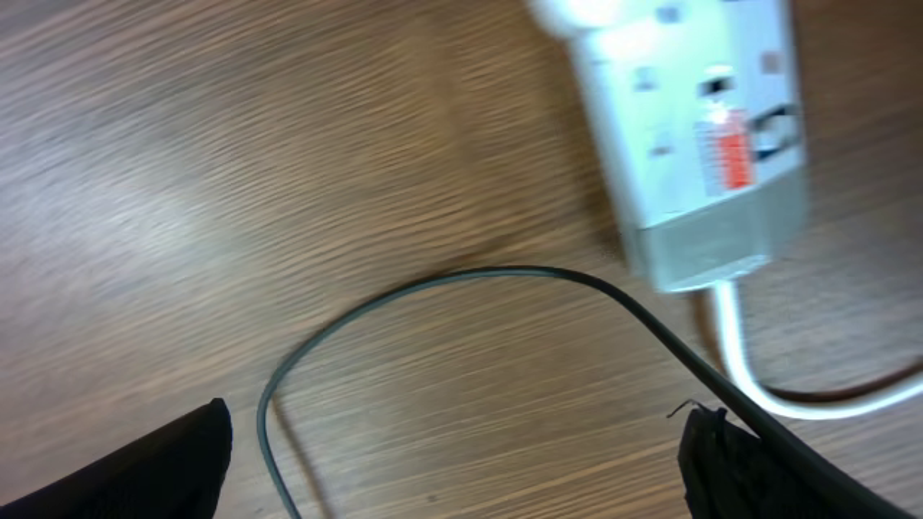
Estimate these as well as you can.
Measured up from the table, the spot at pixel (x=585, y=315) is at 0.0 cm.
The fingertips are 11.1 cm off the table.
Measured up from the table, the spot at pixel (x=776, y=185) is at 2.0 cm.
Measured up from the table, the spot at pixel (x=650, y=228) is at 2.0 cm.
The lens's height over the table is 18.9 cm.
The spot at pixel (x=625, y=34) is 2.4 cm above the table.
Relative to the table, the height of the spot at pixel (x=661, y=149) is 2.3 cm.
